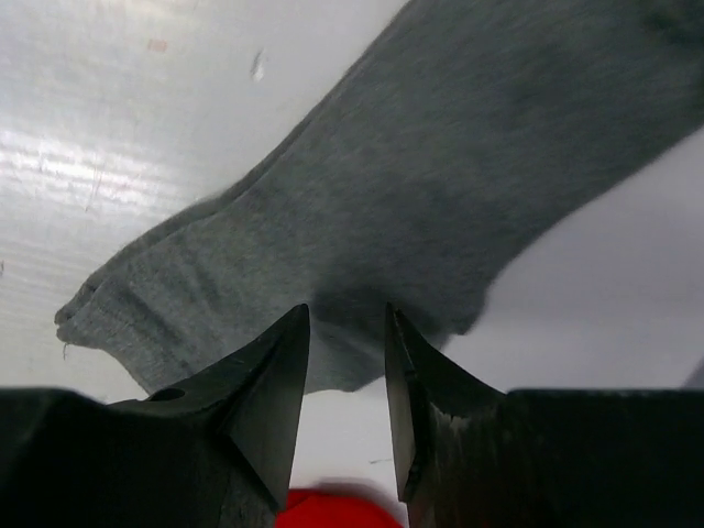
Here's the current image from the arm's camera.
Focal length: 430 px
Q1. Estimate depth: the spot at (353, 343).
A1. Close to 162 mm.

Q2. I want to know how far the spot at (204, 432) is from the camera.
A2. Estimated at 55 mm.

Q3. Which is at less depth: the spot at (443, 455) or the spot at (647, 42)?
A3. Should be the spot at (443, 455).

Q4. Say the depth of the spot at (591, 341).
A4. The spot at (591, 341) sits about 180 mm away.

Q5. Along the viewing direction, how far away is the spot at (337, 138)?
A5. It's about 130 mm away.

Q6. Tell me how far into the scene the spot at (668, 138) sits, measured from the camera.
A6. About 136 mm.

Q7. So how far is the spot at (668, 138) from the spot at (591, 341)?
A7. Estimated: 85 mm.

